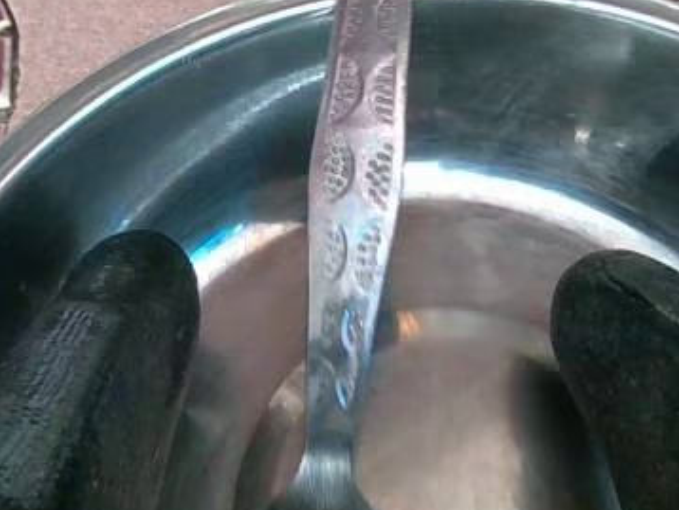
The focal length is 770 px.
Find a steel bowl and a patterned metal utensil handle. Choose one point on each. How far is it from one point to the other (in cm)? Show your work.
Steel bowl: at (588, 116), depth ~ 12.1 cm
Patterned metal utensil handle: at (357, 163), depth ~ 10.1 cm
Gap across the image ~ 3.9 cm
Depth gap = 12.1 - 10.1 = 2.0 cm
Total distance = sqrt(gap across the image**2 + depth gap**2) = sqrt(3.9**2 + 2.0**2) = 4.4 cm
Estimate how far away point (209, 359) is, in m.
0.120
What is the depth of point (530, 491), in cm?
10.7
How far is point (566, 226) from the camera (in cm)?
12.7
